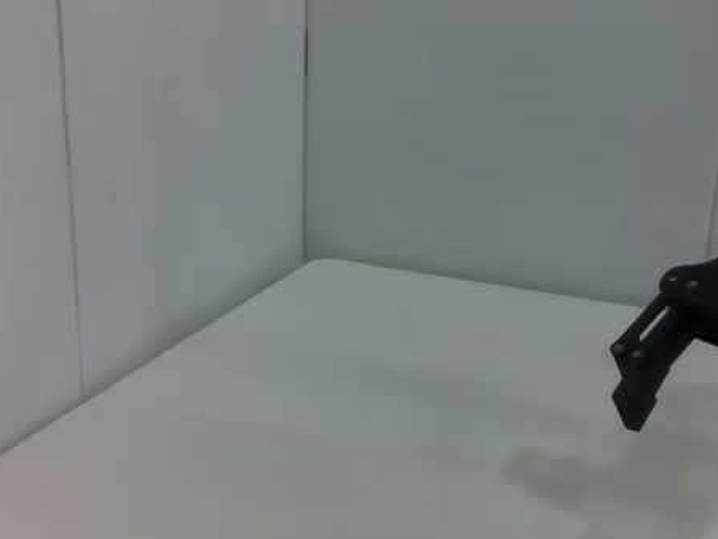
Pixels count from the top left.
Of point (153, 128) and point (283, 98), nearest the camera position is point (153, 128).
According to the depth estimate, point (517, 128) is 90 cm from the camera.
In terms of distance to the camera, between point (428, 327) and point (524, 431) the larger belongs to point (428, 327).
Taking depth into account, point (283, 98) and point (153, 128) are 22 cm apart.
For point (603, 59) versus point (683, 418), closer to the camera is point (683, 418).
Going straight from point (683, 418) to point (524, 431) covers 12 cm.
